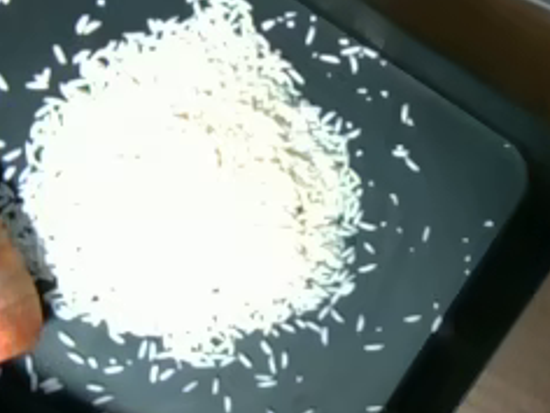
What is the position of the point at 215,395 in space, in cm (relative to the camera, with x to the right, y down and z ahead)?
(-1.9, 6.7, 28.4)

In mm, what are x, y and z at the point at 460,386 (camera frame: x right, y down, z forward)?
(60, 59, 241)

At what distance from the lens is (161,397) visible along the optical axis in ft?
0.939

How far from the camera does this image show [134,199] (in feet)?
0.900

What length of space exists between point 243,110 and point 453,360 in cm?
11.1

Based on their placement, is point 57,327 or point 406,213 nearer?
point 406,213

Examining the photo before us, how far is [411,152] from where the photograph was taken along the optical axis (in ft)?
0.852

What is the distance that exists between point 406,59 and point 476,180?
4.9 centimetres

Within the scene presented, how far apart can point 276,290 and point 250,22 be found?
0.302 feet

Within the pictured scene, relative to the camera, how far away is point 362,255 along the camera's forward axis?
268 millimetres

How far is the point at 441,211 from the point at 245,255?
69 millimetres

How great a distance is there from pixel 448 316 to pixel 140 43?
0.140 meters

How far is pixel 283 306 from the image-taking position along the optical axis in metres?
0.274

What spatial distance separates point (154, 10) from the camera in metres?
0.263

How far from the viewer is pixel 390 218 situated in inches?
10.41

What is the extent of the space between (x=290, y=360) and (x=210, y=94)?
97 mm

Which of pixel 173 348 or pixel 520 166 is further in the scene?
pixel 173 348

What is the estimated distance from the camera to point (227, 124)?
266mm

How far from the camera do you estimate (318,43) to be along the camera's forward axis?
258 mm

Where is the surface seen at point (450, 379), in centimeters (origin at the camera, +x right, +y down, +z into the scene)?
(5.9, 5.9, 25.1)

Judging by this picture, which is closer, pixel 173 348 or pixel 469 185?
pixel 469 185
